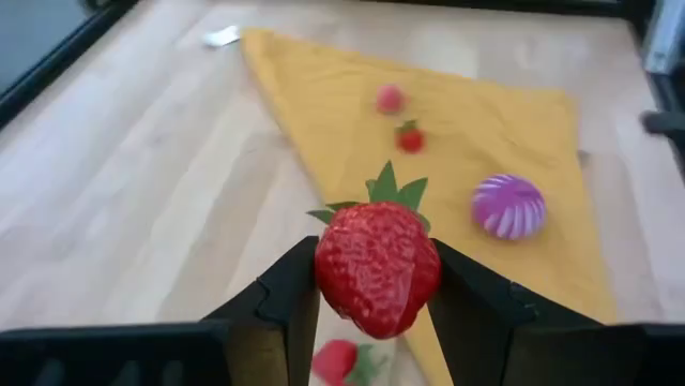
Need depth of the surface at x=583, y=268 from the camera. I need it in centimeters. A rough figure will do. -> Around 27 cm.
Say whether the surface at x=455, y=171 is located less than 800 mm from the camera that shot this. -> Yes.
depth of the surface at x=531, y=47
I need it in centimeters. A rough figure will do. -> That's 45 cm.
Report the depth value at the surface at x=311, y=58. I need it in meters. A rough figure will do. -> 0.46 m.
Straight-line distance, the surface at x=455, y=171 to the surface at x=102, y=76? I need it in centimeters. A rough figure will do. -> approx 48 cm
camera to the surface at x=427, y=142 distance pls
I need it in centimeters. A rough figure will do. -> Roughly 36 cm from the viewpoint.
